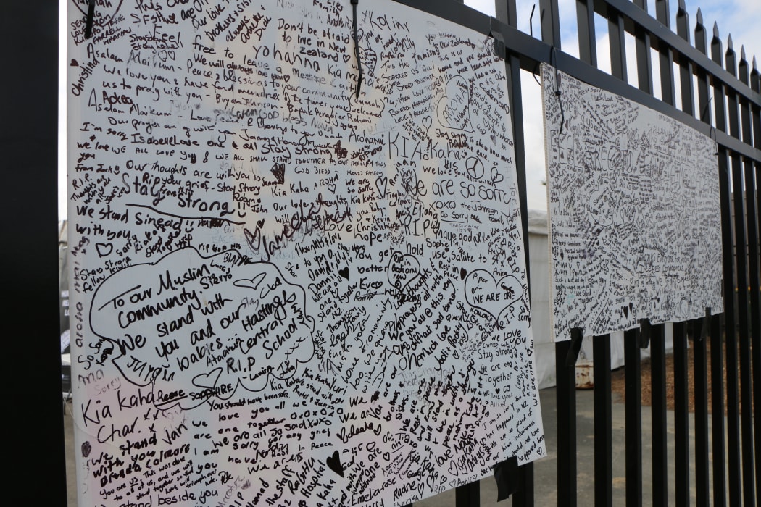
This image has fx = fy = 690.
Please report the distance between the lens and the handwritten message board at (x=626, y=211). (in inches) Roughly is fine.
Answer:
94 inches
